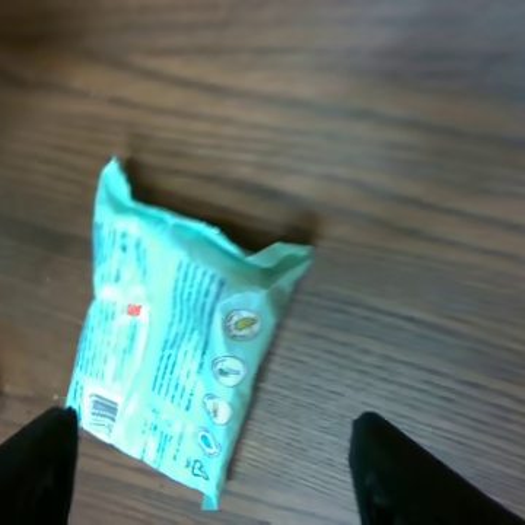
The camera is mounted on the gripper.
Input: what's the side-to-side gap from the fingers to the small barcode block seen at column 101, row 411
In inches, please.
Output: 2.0 inches left.
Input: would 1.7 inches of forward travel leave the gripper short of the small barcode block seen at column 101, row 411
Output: Yep.
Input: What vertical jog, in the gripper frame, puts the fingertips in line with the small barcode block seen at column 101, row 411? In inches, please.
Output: 2.8 inches down.
